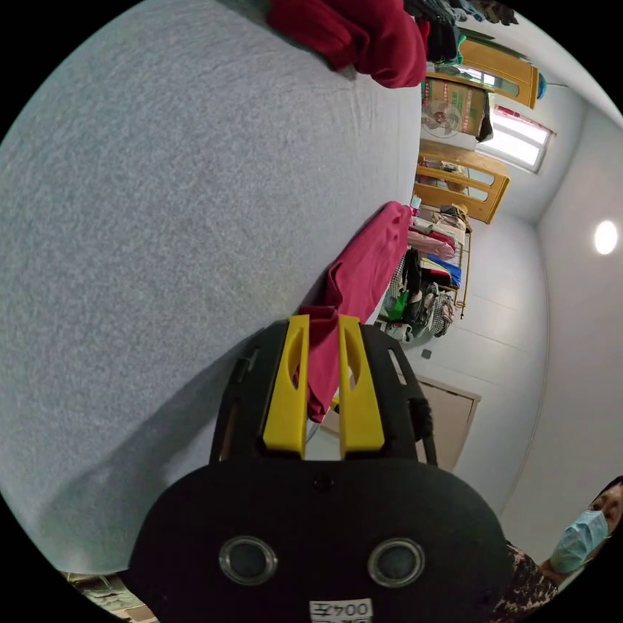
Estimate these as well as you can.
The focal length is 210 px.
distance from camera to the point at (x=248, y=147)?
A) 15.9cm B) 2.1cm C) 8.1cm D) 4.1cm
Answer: C) 8.1cm
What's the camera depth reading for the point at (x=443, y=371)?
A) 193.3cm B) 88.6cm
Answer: A) 193.3cm
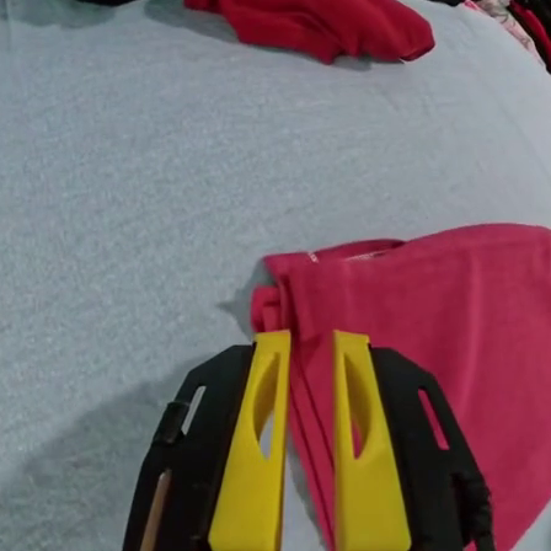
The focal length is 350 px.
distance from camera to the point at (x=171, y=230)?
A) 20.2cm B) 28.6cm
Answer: A) 20.2cm
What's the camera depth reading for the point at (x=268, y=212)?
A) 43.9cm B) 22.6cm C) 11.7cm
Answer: B) 22.6cm
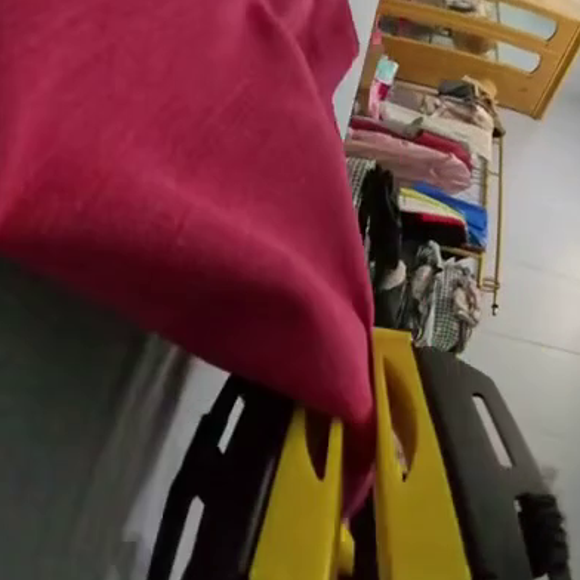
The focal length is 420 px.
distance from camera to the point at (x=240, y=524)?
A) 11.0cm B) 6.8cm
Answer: B) 6.8cm
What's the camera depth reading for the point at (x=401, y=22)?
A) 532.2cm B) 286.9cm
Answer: B) 286.9cm
